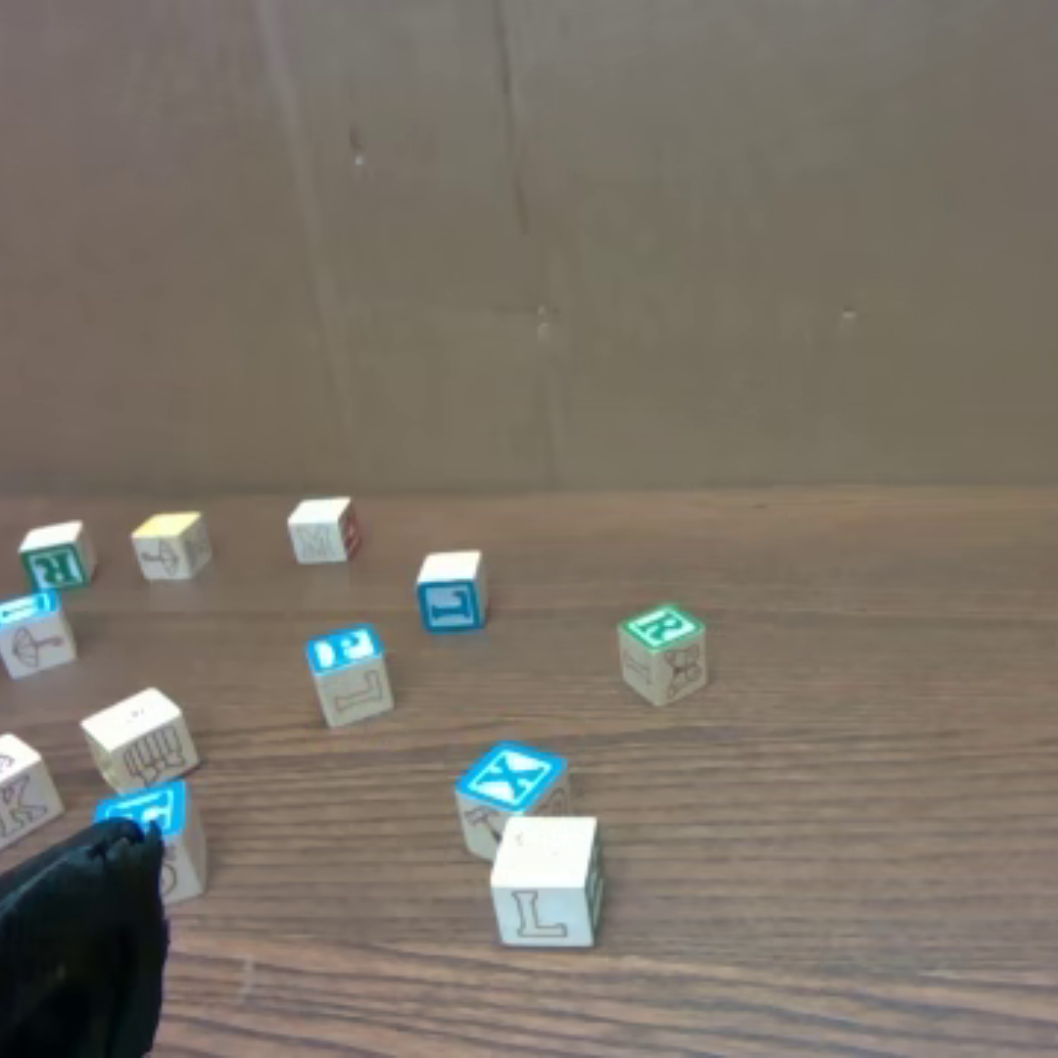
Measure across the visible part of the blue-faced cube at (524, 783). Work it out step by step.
Real span ≈ 4.1 cm
Edges: (463, 821), (563, 760)
Span in pixels = √((563 - 463)² + (821 - 760)²) = 117 px
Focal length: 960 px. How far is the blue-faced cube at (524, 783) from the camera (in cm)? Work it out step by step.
Distance = focal length × real span / span in pixels = 960 × 4.1 / 117 = 33.6 cm
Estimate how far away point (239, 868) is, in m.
0.350
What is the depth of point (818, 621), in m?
0.477
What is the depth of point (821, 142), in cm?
54.2
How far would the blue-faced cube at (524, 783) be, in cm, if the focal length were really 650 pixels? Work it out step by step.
Distance = focal length × real span / span in pixels = 650 × 4.1 / 117 = 22.8 cm
